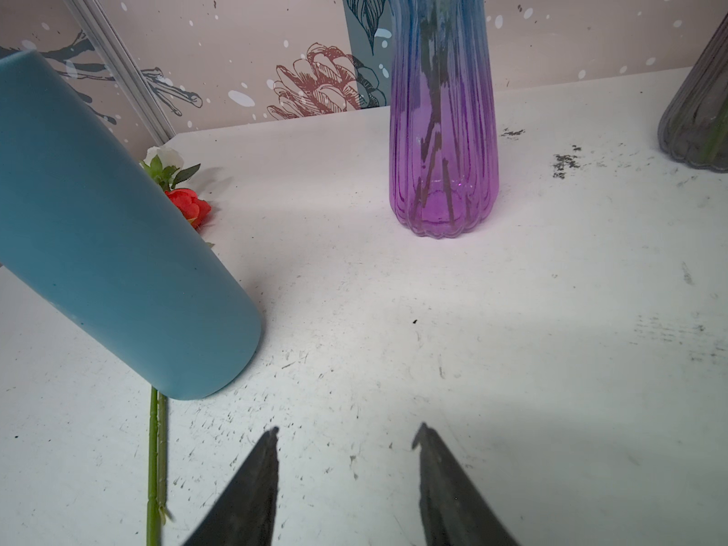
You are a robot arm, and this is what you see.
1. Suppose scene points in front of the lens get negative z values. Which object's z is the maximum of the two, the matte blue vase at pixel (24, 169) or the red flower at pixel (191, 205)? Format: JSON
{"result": "the matte blue vase"}
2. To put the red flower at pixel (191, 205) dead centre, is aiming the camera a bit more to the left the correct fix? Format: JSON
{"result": "yes"}
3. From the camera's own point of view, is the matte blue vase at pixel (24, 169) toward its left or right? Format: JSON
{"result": "left"}
